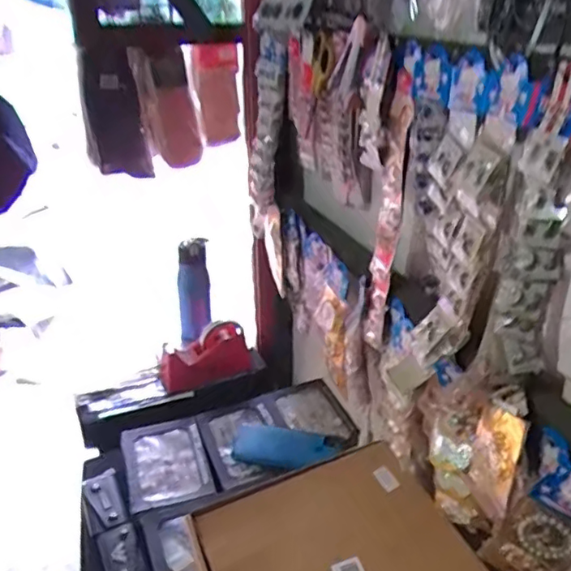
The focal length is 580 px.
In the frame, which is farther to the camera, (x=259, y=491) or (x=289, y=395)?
(x=289, y=395)

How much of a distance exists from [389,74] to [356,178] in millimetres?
184

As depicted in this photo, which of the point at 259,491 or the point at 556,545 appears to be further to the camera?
the point at 259,491

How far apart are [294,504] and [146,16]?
82.2 cm

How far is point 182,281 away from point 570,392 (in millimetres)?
800

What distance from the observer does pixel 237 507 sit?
0.651 meters

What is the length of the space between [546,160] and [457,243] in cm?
12.5

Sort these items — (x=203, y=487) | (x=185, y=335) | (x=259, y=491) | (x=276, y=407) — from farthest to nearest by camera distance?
(x=185, y=335), (x=276, y=407), (x=203, y=487), (x=259, y=491)

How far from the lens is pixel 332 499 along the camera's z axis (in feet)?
2.190

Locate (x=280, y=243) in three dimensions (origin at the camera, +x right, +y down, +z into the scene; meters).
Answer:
(-0.008, -0.064, 0.891)

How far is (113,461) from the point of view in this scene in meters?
0.894

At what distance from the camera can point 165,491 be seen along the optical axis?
2.670 feet

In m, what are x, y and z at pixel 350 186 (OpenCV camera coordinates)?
(0.084, -0.128, 0.742)

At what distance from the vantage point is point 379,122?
1.902ft

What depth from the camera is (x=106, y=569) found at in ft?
2.384

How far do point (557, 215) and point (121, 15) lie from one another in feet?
2.910

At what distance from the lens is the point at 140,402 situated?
1.009 metres

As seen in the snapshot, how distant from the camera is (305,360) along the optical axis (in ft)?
3.267

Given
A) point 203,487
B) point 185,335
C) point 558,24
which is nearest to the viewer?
point 558,24

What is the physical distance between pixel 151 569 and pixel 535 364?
531 millimetres

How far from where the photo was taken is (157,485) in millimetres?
822

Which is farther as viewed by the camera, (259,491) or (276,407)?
(276,407)

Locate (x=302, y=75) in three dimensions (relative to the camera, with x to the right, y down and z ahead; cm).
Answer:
(2.2, -27.3, 75.0)
